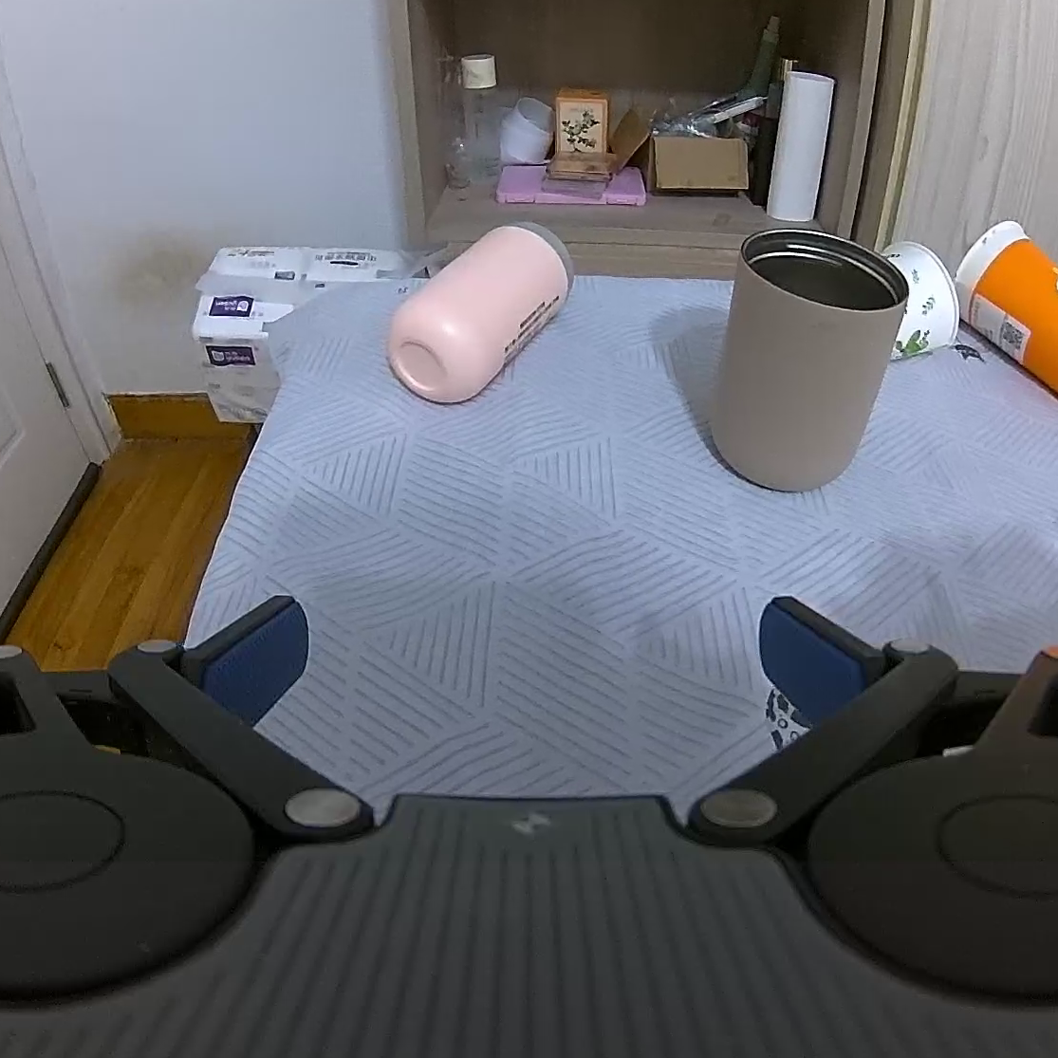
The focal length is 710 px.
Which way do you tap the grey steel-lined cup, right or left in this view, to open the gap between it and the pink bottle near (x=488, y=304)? right
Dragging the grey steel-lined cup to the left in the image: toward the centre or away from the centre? toward the centre
